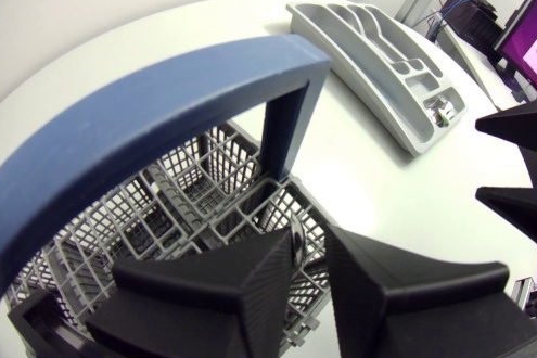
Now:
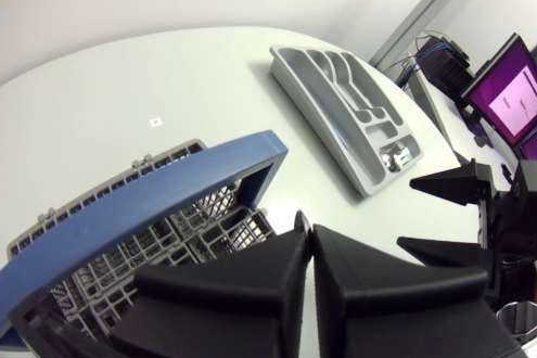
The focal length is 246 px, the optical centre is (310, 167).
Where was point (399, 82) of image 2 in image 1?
[429, 39]
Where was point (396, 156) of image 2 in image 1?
[441, 110]
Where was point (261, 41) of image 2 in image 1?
[277, 3]
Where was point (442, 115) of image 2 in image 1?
[477, 69]
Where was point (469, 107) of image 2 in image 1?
[502, 61]
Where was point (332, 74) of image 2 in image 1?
[359, 27]
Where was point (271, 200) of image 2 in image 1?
[306, 167]
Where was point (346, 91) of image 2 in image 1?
[377, 45]
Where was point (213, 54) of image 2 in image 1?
[224, 22]
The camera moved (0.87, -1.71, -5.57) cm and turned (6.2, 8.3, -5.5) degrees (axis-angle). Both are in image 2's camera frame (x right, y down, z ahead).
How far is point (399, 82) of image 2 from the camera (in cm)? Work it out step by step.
Same point in image 1: (429, 39)
Lens distortion: too large to triangulate
Estimated depth ≈ 136.0 cm
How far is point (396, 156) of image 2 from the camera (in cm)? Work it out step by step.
Same point in image 1: (441, 110)
Lens distortion: too large to triangulate
Estimated depth ≈ 52.5 cm
